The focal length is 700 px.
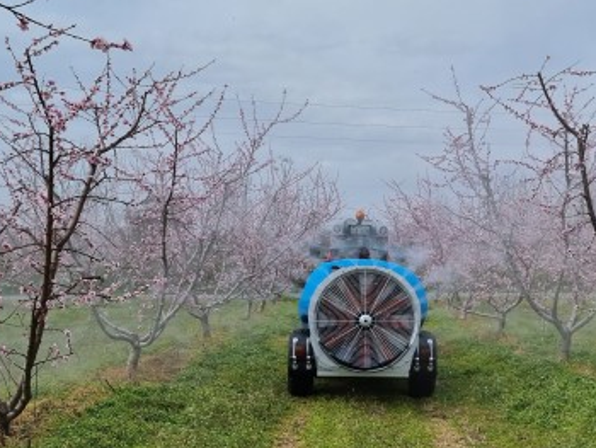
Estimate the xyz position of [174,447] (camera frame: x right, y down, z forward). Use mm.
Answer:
(-1616, 2989, 9445)

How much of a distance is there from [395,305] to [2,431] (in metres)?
6.58

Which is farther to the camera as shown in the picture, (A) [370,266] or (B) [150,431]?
(A) [370,266]

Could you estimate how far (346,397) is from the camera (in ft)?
43.3

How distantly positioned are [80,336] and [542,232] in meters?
15.6

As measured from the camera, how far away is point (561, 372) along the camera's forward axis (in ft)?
43.4

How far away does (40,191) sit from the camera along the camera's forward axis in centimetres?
1052

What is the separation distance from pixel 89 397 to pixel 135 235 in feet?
30.4

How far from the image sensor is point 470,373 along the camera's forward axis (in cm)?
1496

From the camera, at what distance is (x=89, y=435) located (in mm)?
9774

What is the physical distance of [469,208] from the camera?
24789mm

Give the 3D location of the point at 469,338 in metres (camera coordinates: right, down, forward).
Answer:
(5.38, 3.60, 21.24)

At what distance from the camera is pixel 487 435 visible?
1031cm

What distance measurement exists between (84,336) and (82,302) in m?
12.6

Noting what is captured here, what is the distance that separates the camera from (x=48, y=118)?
8.38m

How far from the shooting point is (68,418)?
10.7 m

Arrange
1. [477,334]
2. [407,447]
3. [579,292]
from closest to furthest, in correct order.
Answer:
1. [407,447]
2. [579,292]
3. [477,334]

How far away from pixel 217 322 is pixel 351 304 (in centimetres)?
1526

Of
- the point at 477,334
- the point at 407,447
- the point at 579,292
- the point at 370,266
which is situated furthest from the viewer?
the point at 477,334

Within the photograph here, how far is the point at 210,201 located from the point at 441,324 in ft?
38.2

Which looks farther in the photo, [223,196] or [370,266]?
[223,196]

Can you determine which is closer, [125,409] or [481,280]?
[125,409]

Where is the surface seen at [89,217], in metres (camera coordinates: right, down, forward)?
(-7.74, -0.20, 27.42)
